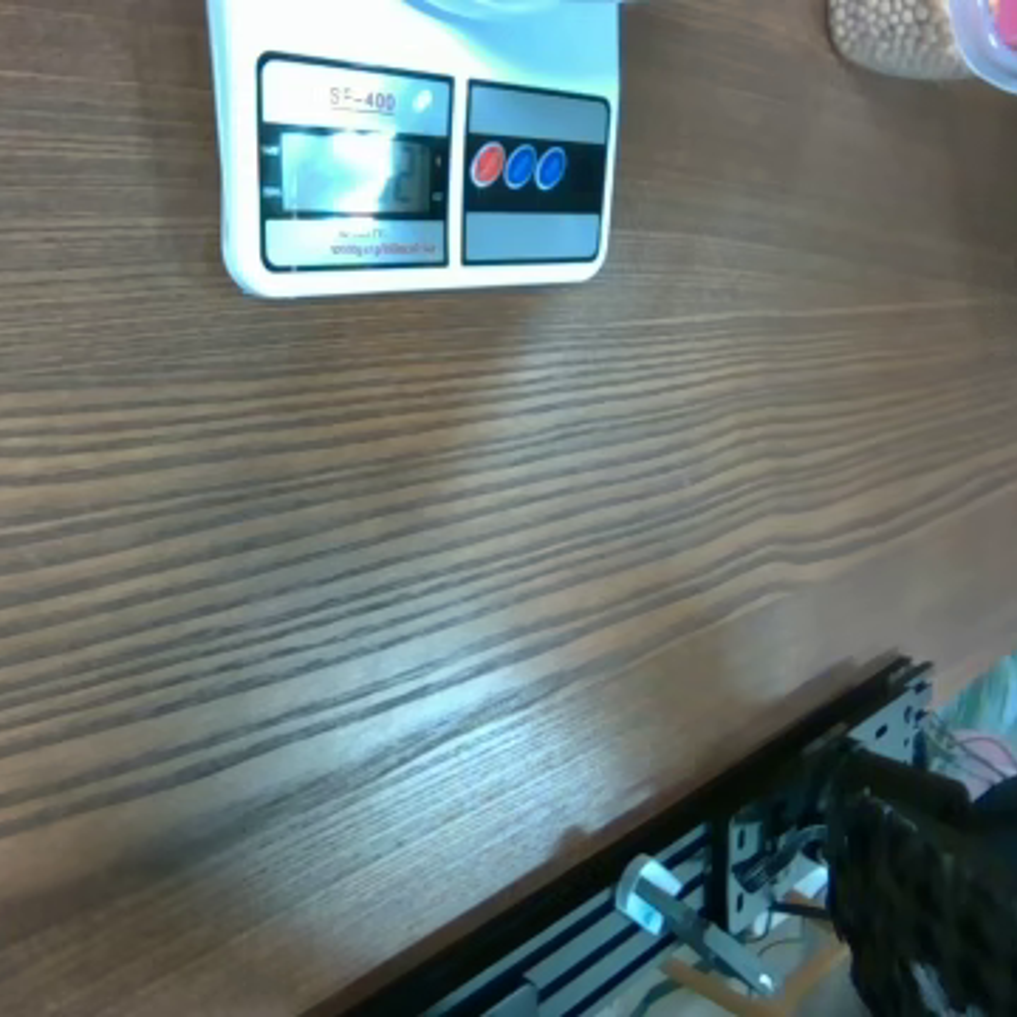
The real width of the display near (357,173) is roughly 2.1 cm.
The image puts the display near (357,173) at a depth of 25.9 cm.
